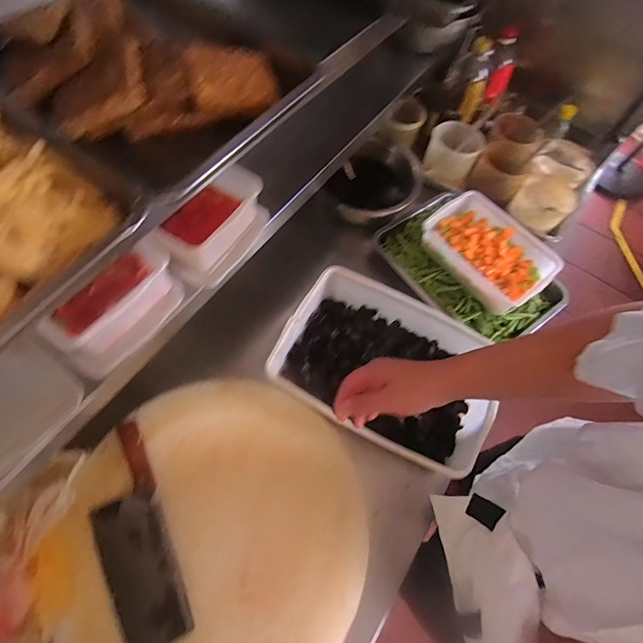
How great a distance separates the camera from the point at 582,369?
37.8cm

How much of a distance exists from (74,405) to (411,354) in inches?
21.82

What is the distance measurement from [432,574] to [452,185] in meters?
0.984

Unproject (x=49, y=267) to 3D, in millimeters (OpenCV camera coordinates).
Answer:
(-231, -46, 325)

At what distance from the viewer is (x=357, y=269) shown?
1.032m

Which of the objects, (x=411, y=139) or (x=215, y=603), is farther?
(x=411, y=139)

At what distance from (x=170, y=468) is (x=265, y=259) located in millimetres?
539

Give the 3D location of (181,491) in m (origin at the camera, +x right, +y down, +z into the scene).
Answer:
(-0.223, 0.270, 0.612)

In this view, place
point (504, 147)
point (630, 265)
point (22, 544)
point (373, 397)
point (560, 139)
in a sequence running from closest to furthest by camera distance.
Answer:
point (373, 397)
point (22, 544)
point (504, 147)
point (560, 139)
point (630, 265)

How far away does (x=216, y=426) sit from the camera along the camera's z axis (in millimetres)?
653

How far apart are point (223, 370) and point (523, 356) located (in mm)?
650

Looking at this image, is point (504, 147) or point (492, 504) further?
point (504, 147)

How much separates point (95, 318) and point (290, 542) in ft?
1.455

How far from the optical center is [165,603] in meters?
0.545

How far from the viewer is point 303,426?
2.118ft

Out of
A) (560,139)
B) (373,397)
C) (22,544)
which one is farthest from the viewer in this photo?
(560,139)

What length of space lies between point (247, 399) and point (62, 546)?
322 millimetres

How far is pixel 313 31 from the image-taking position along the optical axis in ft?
2.127

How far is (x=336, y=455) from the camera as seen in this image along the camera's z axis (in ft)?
2.071

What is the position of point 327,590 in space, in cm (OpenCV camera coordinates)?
(0.9, 40.0, 57.4)

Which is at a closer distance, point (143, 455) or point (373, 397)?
point (373, 397)

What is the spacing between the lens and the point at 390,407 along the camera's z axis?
1.517ft

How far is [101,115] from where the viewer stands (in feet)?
1.280
